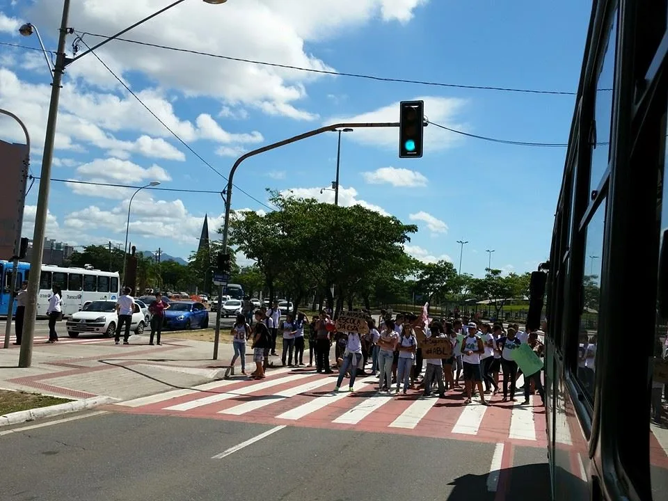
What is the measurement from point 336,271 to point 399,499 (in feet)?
105

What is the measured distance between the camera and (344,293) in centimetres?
4725

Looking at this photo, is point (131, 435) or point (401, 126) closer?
point (131, 435)

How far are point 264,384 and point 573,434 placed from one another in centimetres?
1376

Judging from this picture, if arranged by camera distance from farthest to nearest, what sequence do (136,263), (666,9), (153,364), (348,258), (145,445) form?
(136,263)
(348,258)
(153,364)
(145,445)
(666,9)

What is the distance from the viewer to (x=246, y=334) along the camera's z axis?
17.1m

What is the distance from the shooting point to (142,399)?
12.8 m

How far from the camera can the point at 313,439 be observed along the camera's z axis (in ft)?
30.4

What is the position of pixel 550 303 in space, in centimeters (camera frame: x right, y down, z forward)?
(213, 52, 631)

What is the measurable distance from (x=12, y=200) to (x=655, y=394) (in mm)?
19289

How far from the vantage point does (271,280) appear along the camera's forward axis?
45.8 meters

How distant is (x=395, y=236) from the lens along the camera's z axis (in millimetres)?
39719

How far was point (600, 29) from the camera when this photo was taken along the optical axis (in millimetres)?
2453

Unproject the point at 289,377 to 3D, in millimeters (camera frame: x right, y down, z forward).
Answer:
(-1225, 3465, 17531)

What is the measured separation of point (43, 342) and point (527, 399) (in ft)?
53.8

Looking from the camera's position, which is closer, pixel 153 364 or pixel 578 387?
pixel 578 387

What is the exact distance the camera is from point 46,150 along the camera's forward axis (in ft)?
47.0

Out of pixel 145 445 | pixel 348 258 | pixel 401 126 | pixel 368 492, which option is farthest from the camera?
pixel 348 258

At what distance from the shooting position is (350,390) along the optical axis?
49.3 ft

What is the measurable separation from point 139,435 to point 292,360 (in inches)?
536

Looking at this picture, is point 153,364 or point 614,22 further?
point 153,364

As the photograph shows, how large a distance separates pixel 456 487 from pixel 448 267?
242 ft

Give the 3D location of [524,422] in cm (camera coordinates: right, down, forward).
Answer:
(346, 312, 1169)
